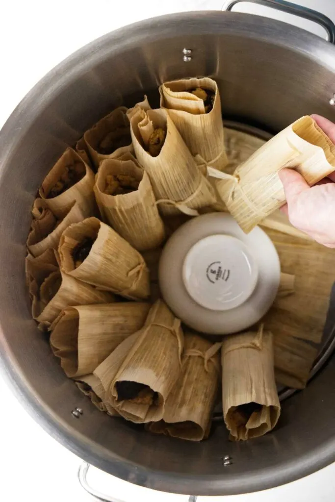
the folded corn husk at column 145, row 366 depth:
642 mm
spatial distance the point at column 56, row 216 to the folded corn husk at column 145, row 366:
179 mm
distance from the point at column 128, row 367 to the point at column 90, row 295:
87 mm
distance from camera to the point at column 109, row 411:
654 mm
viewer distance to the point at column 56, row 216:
682 mm
